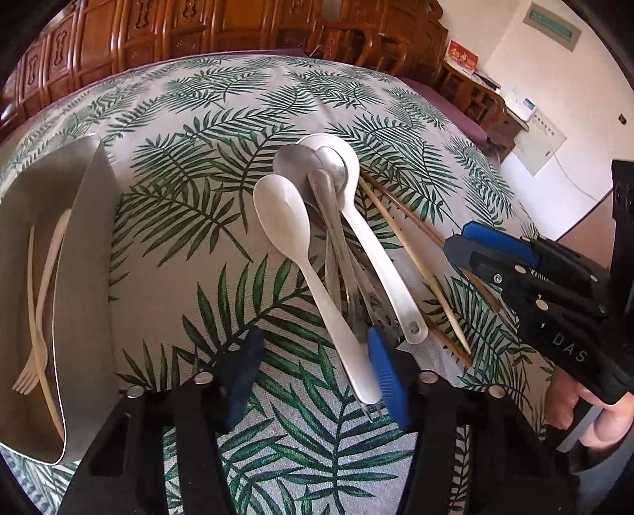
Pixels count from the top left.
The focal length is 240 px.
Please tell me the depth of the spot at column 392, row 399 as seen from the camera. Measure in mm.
Roughly 78 mm from the viewpoint.
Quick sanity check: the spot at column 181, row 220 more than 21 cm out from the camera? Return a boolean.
False
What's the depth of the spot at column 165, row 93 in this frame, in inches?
9.1 in.
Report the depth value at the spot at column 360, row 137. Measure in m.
Its depth is about 0.248 m.
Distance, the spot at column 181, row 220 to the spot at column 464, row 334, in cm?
About 22.5 cm.
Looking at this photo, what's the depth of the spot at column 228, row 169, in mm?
Roughly 179 mm.
